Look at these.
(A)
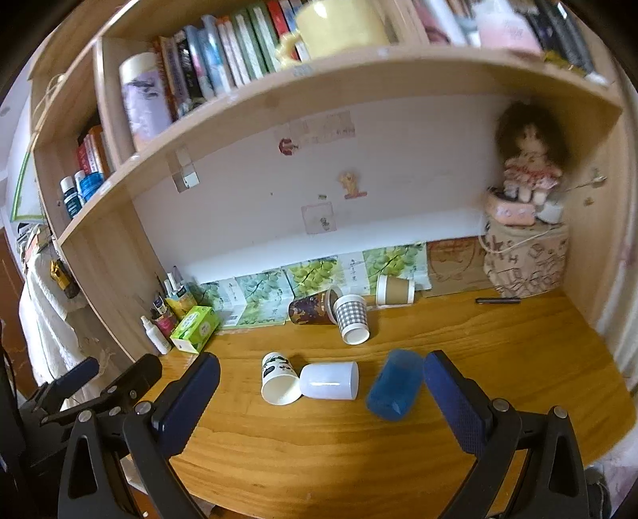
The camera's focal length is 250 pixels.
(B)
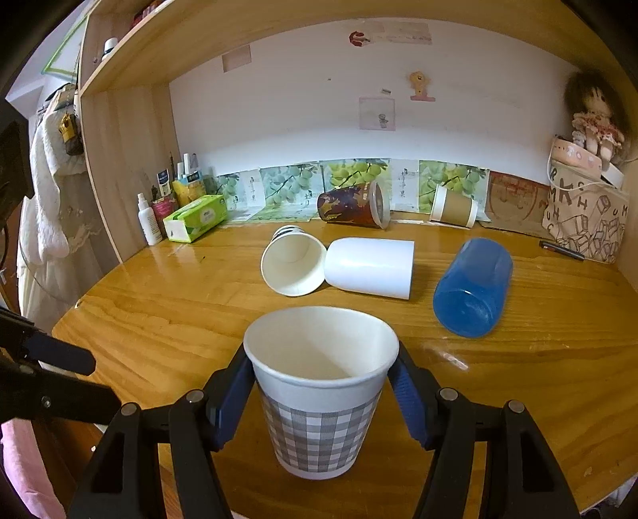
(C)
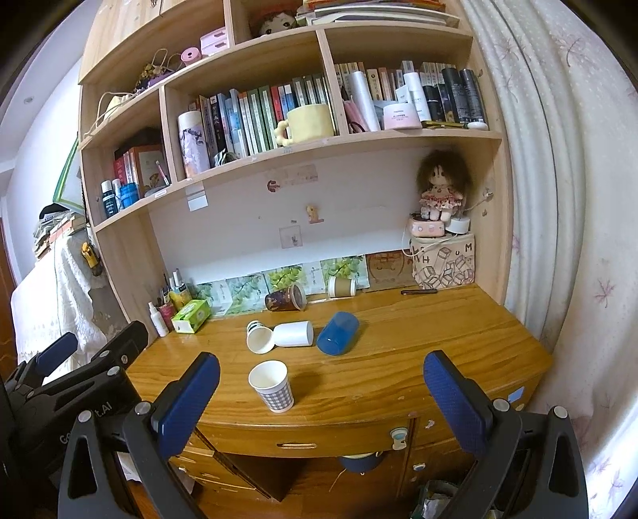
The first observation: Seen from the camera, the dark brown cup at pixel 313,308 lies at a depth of 50.5 cm.
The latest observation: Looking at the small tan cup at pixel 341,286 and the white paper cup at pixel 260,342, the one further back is the small tan cup.
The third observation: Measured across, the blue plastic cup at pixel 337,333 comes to 6.2 cm.
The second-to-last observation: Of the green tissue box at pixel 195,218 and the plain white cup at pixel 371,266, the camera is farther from the green tissue box.
